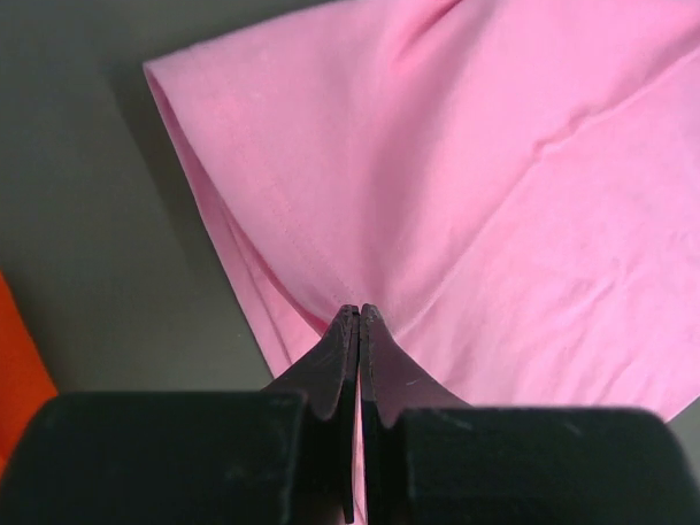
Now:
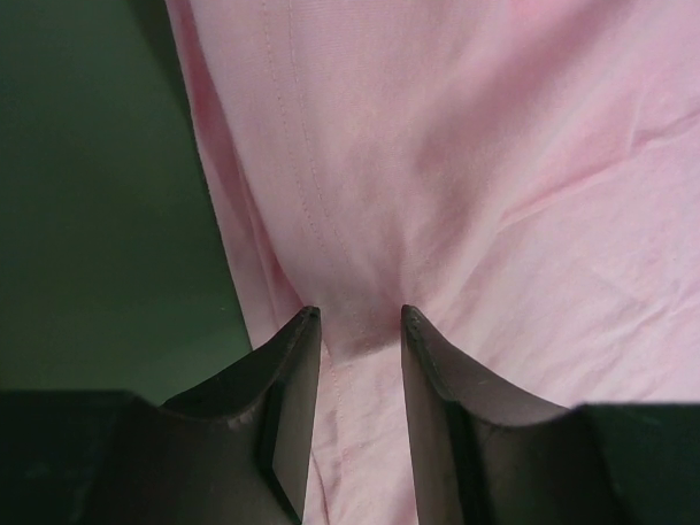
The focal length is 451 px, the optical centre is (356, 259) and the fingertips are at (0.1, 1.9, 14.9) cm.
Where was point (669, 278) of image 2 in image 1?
[606, 257]
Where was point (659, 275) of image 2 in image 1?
[595, 256]
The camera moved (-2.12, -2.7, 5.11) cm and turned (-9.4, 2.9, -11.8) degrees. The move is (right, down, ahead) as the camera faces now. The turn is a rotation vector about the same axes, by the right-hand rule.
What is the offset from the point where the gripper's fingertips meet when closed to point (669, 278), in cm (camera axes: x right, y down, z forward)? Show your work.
In image 1: (606, 257)
Lens distortion: small
Corrected for the turn = (606, 257) rotated by (9.4, -2.9, 11.8) degrees = (581, 232)
Shift in x = 581 − 669 = -88 px
Pixels from centre = 581 − 356 = 225 px
Depth = (focal length × move right − pixels from centre × move ahead) ÷ shift = (451 × (-2.12) − 225 × 5.11) ÷ (-88) = (-956.12 − 1149.75) ÷ (-88) = -2105.87 ÷ (-88) = 23.9 cm
Right of the camera ≈ 16.8 cm
Down from the camera ≈ 1.0 cm
Offset = (right, down, depth) − fingertips = (16.8, 1.0, 23.9) − (0.1, 1.9, 14.9) = (16.7, -0.9, 9.0) cm
Between the fingers? no
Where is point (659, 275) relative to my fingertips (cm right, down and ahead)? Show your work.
In image 1: (595, 256)
Lens distortion: small
Corrected for the turn = (595, 256) rotated by (9.4, -2.9, 11.8) degrees = (571, 229)
Shift in x = 571 − 659 = -88 px
Pixels from centre = 571 − 356 = 215 px
Depth = (focal length × move right − pixels from centre × move ahead) ÷ shift = (451 × (-2.12) − 215 × 5.11) ÷ (-88) = (-956.12 − 1098.65) ÷ (-88) = -2054.77 ÷ (-88) = 23.3 cm
Right of the camera ≈ 15.8 cm
Down from the camera ≈ 0.8 cm
Offset = (right, down, depth) − fingertips = (15.8, 0.8, 23.3) − (0.1, 1.9, 14.9) = (15.7, -1.1, 8.4) cm
Between the fingers? no
